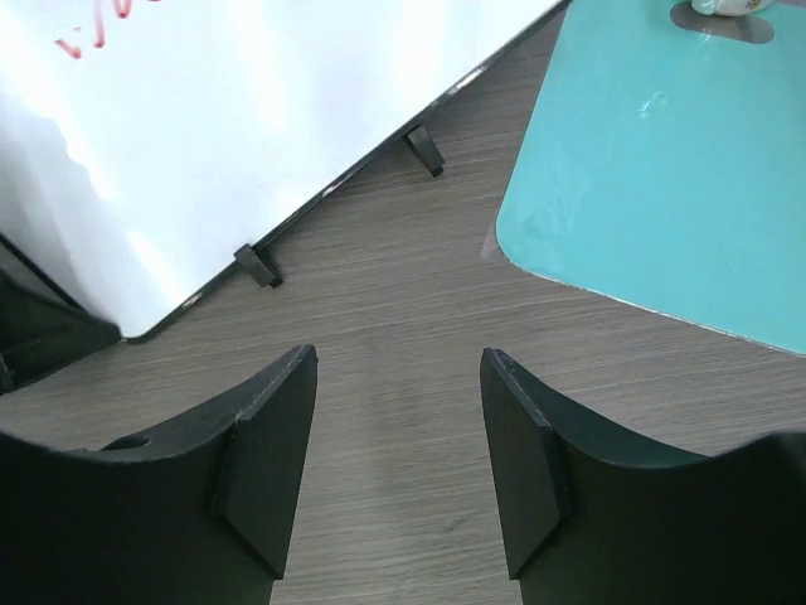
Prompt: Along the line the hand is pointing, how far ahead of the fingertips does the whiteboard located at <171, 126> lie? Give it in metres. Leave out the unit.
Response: 0.209

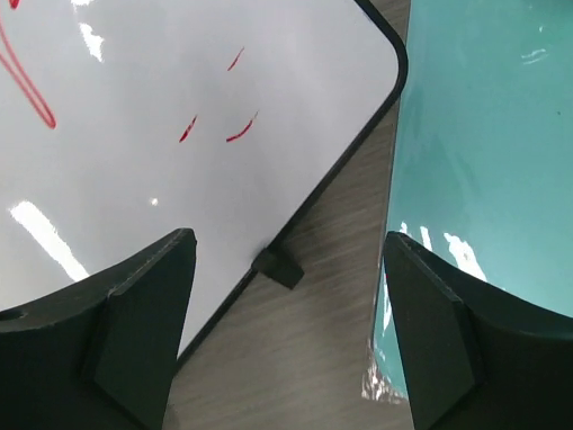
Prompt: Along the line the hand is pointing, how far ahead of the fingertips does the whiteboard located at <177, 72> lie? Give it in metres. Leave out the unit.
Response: 0.087

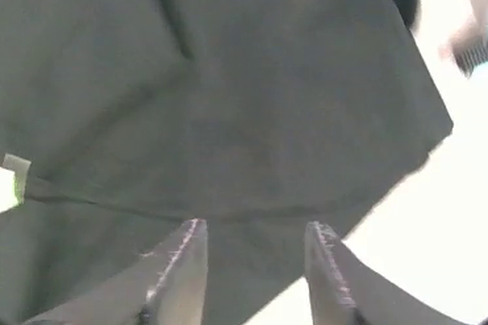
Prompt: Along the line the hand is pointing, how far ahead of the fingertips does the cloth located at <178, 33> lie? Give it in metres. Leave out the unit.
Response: 0.153

